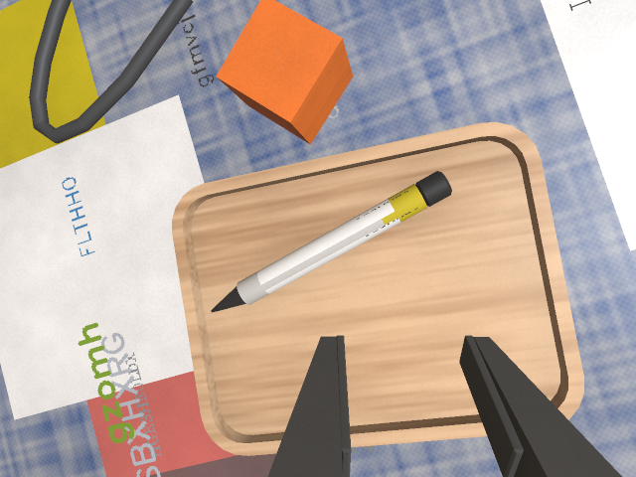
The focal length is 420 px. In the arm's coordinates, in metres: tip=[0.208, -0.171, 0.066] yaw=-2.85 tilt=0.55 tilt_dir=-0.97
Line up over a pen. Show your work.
Pen: at (339, 240)
Where the gripper would land: (401, 314)
Error right in the image ≈ -0.023 m
Error up in the image ≈ 0.028 m
Image right, in the arm's axes = (cos(yaw), sin(yaw)) = (cos(-2.85), sin(-2.85)) = (-0.958, -0.287)
Image up, in the arm's axes = (-sin(yaw), cos(yaw)) = (0.287, -0.958)
Move = error right × image right + error up × image up = -0.023 × (-0.958, -0.287) + 0.028 × (0.287, -0.958) = (0.030, -0.020) m
Goal = tip + move = (0.208, -0.171) + (0.030, -0.020) = (0.238, -0.191) m
Distance to move = √(0.030² + (-0.020)²) = 0.036 m
Lined up before the move (within 0.02 m)? 0.036 ≥ 0.02, so no
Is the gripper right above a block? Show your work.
Block: at (287, 69)
Where the gripper would land: (401, 314)
Error right in the image ≈ -0.037 m
Error up in the image ≈ 0.085 m
Image right, in the arm's axes = (cos(yaw), sin(yaw)) = (cos(-2.85), sin(-2.85)) = (-0.958, -0.287)
Image up, in the arm's axes = (-sin(yaw), cos(yaw)) = (0.287, -0.958)
Move = error right × image right + error up × image up = -0.037 × (-0.958, -0.287) + 0.085 × (0.287, -0.958) = (0.060, -0.071) m
Goal = tip + move = (0.208, -0.171) + (0.060, -0.071) = (0.268, -0.242) m
Distance to move = √(0.060² + (-0.071)²) = 0.093 m
Lined up (within 0.02 m)? 0.093 ≥ 0.02, so no
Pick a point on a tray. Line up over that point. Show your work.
Tray: at (378, 288)
Where the gripper would land: (401, 314)
Error right in the image ≈ -0.009 m
Error up in the image ≈ 0.010 m
Image right, in the arm's axes = (cos(yaw), sin(yaw)) = (cos(-2.85), sin(-2.85)) = (-0.958, -0.287)
Image up, in the arm's axes = (-sin(yaw), cos(yaw)) = (0.287, -0.958)
Move = error right × image right + error up × image up = -0.009 × (-0.958, -0.287) + 0.010 × (0.287, -0.958) = (0.011, -0.007) m
Goal = tip + move = (0.208, -0.171) + (0.011, -0.007) = (0.219, -0.178) m
Distance to move = √(0.011² + (-0.007)²) = 0.013 m
Lined up before the move (within 0.02 m)? 0.013 < 0.02, so yes
